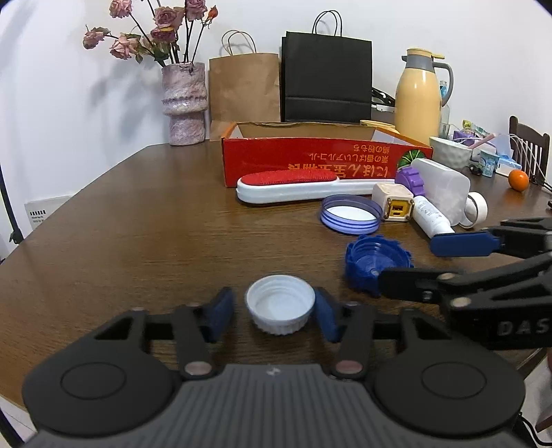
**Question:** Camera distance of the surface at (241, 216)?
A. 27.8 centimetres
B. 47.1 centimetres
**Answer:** A. 27.8 centimetres

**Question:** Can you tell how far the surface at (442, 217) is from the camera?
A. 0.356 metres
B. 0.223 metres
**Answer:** B. 0.223 metres

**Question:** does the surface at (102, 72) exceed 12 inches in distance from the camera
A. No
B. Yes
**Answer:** B. Yes

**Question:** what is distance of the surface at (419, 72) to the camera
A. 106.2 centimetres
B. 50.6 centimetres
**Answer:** B. 50.6 centimetres

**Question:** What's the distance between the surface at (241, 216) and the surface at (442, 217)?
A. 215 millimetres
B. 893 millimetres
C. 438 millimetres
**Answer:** A. 215 millimetres

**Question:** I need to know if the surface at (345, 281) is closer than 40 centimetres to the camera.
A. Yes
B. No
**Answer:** A. Yes

